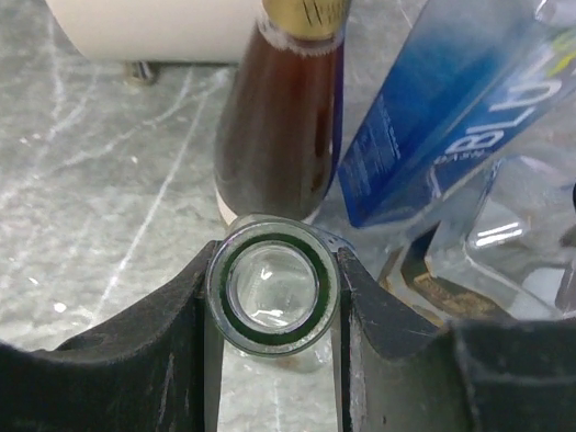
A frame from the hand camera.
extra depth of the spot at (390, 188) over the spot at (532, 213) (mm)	110
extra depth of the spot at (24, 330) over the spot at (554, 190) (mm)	165
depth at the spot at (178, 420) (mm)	84
